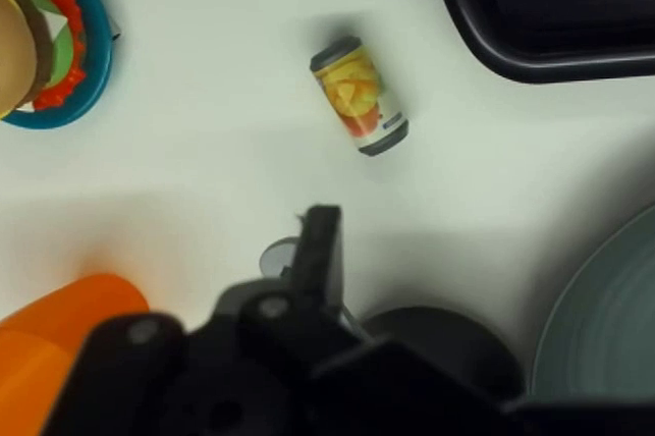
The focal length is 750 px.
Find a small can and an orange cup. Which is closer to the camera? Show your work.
Small can: at (368, 110), depth ≈ 34.2 cm
Orange cup: at (14, 360), depth ≈ 39.8 cm
Compare the depths: 34.2 < 39.8
Answer: small can
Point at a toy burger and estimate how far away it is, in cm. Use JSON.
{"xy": [1, 31], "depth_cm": 32.2}
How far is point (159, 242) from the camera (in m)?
0.412
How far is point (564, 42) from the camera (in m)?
0.332
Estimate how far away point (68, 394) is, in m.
0.096
